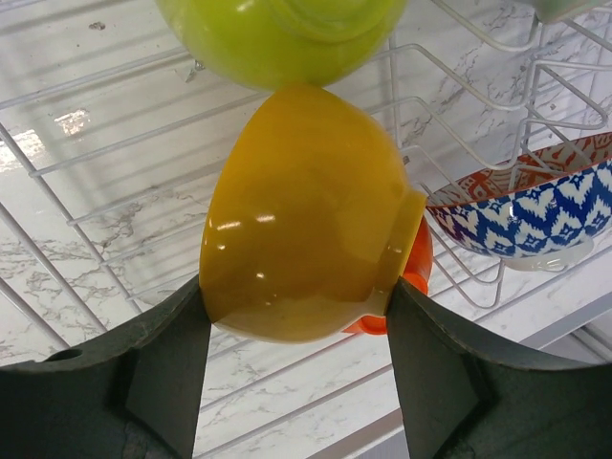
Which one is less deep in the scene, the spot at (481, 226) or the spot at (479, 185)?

The spot at (481, 226)

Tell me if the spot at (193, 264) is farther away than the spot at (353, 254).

Yep

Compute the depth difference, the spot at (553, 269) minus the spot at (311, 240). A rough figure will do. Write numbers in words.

Nine centimetres

